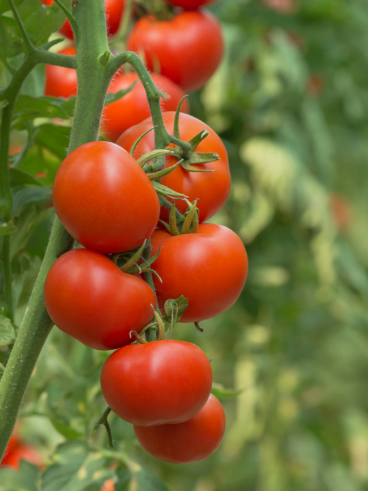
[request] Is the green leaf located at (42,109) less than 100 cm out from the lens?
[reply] yes
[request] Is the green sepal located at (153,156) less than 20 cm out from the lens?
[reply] no
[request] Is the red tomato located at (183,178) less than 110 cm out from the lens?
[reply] yes
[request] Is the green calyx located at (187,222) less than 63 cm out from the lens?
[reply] yes
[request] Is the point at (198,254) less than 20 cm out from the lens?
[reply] no
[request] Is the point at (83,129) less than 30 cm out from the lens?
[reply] no
